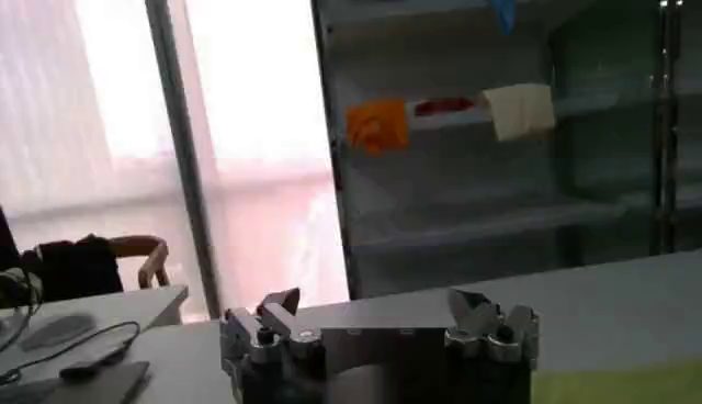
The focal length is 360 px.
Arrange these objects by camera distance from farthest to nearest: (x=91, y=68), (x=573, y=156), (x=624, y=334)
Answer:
(x=91, y=68)
(x=573, y=156)
(x=624, y=334)

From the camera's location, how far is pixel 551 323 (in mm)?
465

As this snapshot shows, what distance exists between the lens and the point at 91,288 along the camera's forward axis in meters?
1.47

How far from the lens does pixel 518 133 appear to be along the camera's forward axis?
3.654ft

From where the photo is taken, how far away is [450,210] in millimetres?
1398

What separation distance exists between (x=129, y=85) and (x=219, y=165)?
1.747ft

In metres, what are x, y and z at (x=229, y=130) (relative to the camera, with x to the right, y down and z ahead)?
(-0.566, -0.353, 1.670)

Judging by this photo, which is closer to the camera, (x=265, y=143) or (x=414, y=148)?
(x=414, y=148)

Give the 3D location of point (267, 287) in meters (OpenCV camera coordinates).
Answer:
(-0.422, 0.399, 1.793)

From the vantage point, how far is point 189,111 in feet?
5.45

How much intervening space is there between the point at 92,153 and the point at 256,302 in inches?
41.10

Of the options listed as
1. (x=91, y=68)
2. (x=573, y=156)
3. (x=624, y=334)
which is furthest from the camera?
(x=91, y=68)

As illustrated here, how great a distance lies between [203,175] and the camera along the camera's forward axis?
1.71 m

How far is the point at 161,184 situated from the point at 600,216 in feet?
5.93

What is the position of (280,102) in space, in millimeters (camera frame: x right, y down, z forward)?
(-325, -469, 1633)

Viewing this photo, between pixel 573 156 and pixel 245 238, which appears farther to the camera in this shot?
pixel 245 238

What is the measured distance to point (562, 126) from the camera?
4.751 ft

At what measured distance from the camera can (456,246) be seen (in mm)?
1521

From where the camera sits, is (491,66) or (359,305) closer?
(359,305)

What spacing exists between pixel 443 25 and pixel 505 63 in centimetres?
36.5

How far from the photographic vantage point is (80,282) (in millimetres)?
1447

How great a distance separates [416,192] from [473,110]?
0.46 m

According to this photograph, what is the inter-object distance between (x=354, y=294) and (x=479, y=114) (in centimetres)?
86.4
